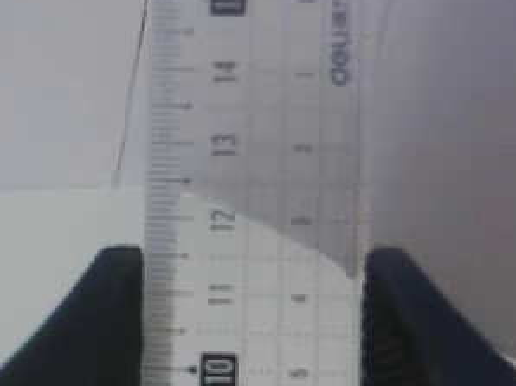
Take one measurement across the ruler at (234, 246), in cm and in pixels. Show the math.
Physical span ≈ 3.0 cm
Opposite edges: (146, 244), (365, 249)
Span in the image = √((365 − 146)² + (249 − 244)²) = 219 px
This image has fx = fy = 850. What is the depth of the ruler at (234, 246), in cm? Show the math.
Depth = focal length × physical span / span in the image = 850 × 3.0 / 219 = 11.6 cm
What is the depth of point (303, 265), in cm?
11.5
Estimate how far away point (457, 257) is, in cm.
141.9
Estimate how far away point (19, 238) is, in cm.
75.7
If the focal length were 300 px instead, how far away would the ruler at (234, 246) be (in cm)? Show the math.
Depth = focal length × physical span / span in the image = 300 × 3.0 / 219 = 4.1 cm
